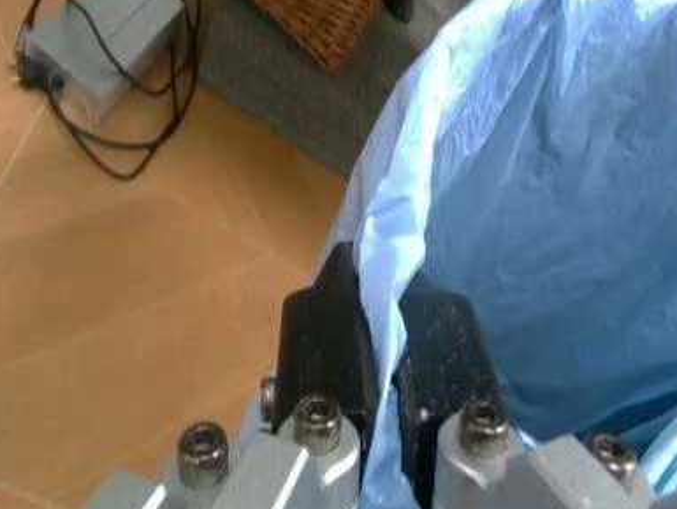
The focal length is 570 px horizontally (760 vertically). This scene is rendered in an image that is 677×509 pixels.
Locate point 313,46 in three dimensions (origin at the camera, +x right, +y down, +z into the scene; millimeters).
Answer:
(-44, -273, 1011)

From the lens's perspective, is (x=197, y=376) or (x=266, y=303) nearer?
(x=197, y=376)

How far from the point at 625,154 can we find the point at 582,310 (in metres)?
0.050

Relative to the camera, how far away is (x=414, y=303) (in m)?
0.103

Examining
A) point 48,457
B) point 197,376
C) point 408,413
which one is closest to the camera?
point 408,413

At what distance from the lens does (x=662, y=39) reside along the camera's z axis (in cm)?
15.9

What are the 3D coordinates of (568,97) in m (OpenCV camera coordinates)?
(0.063, -0.032, 0.158)

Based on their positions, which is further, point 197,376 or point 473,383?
point 197,376

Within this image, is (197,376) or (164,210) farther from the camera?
(164,210)

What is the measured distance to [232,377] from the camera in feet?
2.683

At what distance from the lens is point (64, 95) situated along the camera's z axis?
87.1 cm

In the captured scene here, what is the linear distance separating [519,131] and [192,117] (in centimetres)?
89.7

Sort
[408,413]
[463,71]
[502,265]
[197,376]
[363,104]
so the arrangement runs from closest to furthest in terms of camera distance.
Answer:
[408,413]
[463,71]
[502,265]
[197,376]
[363,104]

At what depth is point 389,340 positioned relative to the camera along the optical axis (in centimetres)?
9.2

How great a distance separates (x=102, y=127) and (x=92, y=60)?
0.255 ft

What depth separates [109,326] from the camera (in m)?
0.766

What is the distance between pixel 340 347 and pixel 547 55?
91mm

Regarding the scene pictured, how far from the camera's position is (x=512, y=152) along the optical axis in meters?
0.163

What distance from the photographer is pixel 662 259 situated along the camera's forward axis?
19.6 cm

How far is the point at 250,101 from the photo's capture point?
103.3cm

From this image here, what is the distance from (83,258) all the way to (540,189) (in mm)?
745

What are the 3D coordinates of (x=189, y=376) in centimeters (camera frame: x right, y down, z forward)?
(-21.0, 12.8, 78.8)

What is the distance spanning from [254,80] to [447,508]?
0.973 meters
